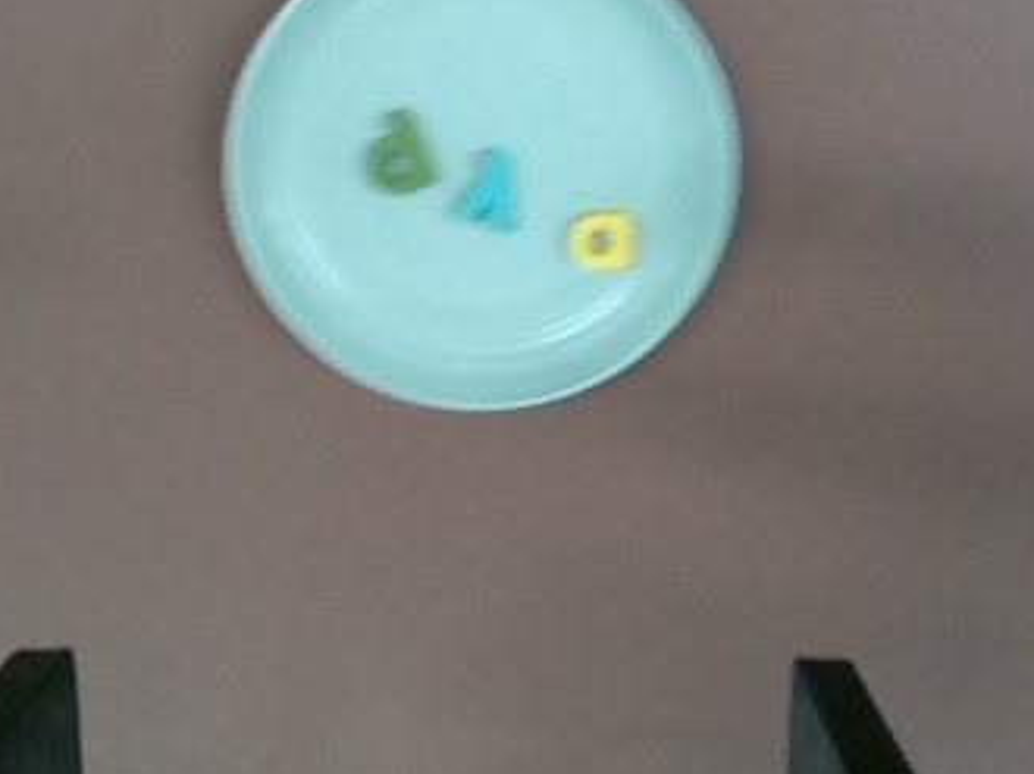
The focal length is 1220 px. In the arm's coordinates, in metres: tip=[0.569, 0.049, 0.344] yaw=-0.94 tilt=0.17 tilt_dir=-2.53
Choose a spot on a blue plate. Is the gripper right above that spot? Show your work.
Blue plate: pixel (487, 130)
Spot straight below the gripper: (491, 156)
Offset right in the image ≈ -0.002 m
Offset up in the image ≈ 0.010 m
Image right, in the arm's axes = (cos(yaw), sin(yaw)) = (cos(-0.94), sin(-0.94)) = (0.590, -0.808)
Image up, in the arm's axes = (-sin(yaw), cos(yaw)) = (0.808, 0.590)
Move = offset right * image right + offset up * image up = -0.002 * (0.590, -0.808) + 0.010 * (0.808, 0.590) = (0.007, 0.008) m
Goal = tip + move = (0.569, 0.049) + (0.007, 0.008) = (0.576, 0.057) m
Distance to move = sqrt(0.007^2 + 0.008^2) = 0.011 m
Lined up (within 0.02 m)? 0.011 < 0.02, so yes
